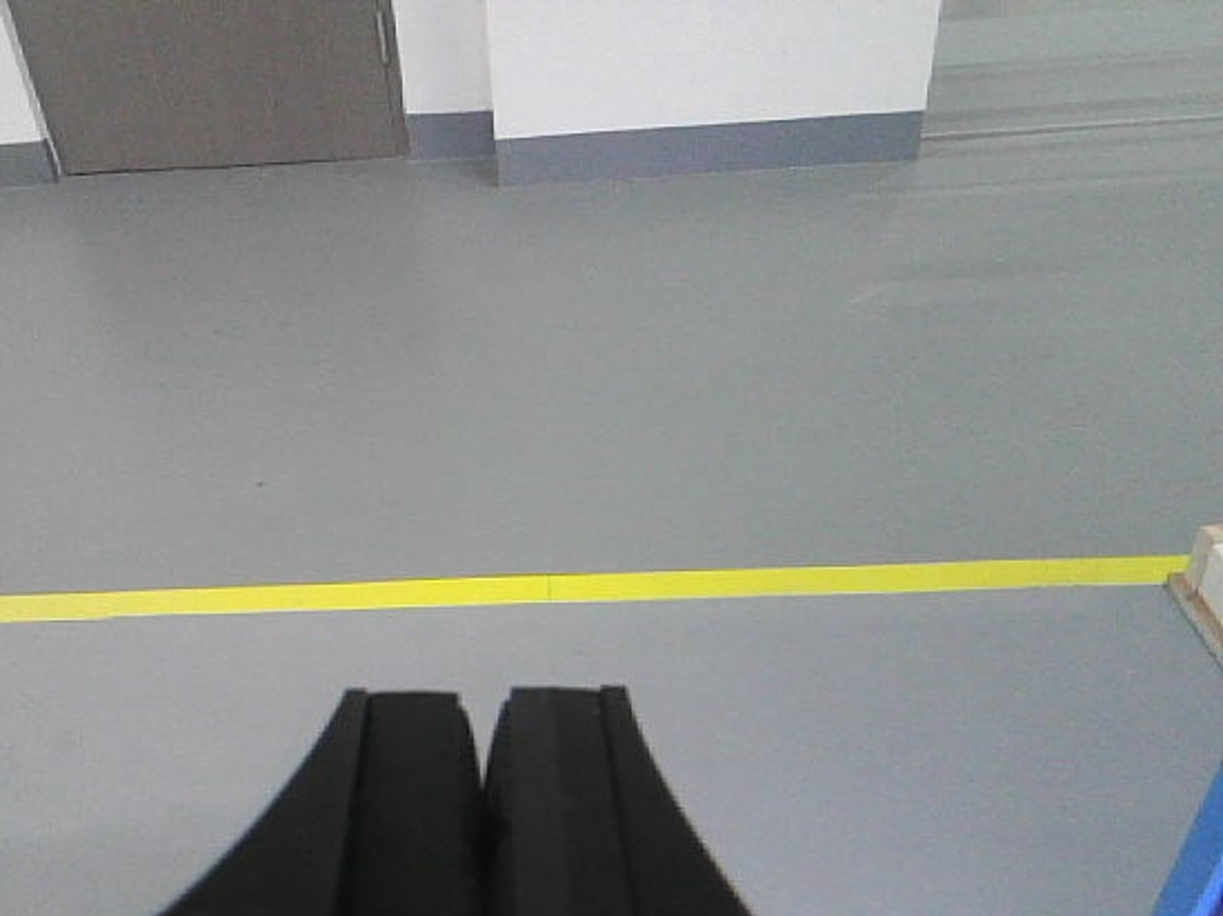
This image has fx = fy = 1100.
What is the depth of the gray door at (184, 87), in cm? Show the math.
True span ≈ 92.2 cm
Edge pixels: (34, 87), (401, 87)
Span in pixels = 401 - 34 = 367 px
Distance from the camera = focal length × true span / span in pixels = 1100 × 92.2 / 367 = 276.3 cm
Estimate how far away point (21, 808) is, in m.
1.24
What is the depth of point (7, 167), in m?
2.90
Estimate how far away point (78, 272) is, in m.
2.43
